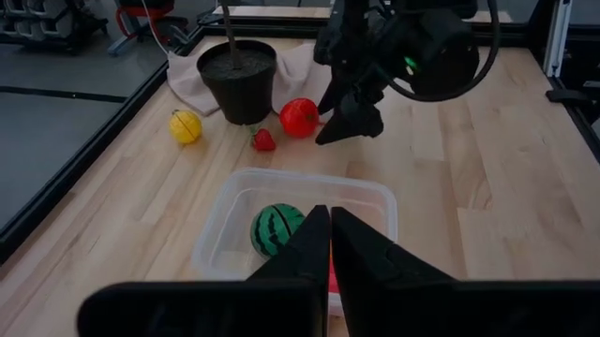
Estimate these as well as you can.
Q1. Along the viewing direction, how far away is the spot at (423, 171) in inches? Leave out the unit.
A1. 16.6

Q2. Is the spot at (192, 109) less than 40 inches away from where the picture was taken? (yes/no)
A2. Yes

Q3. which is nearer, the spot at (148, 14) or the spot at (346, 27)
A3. spot at (346, 27)

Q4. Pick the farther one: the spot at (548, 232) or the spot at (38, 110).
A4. spot at (38, 110)

